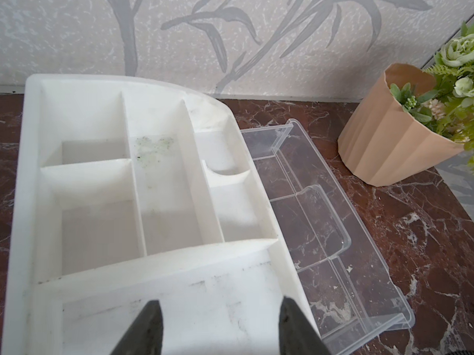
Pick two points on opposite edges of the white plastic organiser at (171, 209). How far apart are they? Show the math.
Physical span ≈ 17.7 cm
Opposite edges: (11, 236), (284, 243)
Apparent span = √((284 − 11)² + (243 − 236)²) = 273 px
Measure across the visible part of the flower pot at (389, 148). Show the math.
Physical span ≈ 18.3 cm
Opposite edges: (373, 86), (412, 174)
Apparent span = √((412 − 373)² + (174 − 86)²) = 96 px
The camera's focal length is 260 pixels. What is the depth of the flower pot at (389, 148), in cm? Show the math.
Depth = focal length × physical span / apparent span = 260 × 18.3 / 96 = 49.6 cm
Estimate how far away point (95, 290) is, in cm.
16.5
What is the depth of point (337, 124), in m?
0.688
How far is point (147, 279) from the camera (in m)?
0.184
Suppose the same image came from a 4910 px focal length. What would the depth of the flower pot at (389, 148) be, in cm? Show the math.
Depth = focal length × physical span / apparent span = 4910 × 18.3 / 96 = 936.0 cm
